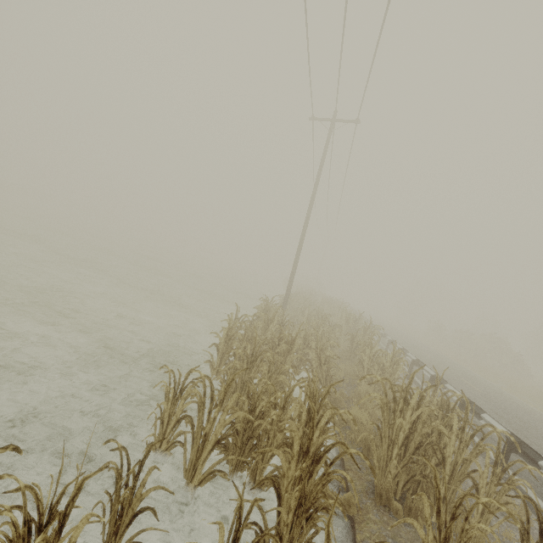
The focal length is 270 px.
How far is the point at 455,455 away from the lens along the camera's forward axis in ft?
12.9

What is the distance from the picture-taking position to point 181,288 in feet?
56.4

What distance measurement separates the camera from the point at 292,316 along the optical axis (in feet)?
47.0

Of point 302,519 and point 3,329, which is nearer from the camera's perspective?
point 302,519

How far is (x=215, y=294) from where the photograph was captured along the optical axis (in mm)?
18875

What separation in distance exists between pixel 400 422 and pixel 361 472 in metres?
1.34

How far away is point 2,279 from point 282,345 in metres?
9.82

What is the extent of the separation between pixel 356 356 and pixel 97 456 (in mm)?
9303

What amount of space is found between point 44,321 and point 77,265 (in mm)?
9058

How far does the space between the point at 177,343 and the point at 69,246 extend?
1673 cm

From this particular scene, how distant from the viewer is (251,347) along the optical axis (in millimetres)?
6844

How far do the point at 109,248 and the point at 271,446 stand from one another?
26.9m

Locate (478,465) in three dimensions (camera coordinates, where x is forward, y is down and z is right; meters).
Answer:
(3.74, 2.67, 2.85)

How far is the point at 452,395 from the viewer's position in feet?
17.9

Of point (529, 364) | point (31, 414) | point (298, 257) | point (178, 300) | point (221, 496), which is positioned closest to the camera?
point (221, 496)

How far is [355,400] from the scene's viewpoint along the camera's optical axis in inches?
270

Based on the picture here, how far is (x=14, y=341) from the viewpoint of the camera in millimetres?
5852

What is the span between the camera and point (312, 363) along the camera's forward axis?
25.5ft

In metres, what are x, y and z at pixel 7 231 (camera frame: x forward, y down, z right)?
(17.84, -2.65, -17.37)

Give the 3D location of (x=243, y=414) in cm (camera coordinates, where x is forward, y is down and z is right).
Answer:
(346, 182, -36)

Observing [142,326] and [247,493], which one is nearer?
[247,493]

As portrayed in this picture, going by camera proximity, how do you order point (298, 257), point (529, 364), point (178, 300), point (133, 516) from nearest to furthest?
point (133, 516), point (178, 300), point (298, 257), point (529, 364)
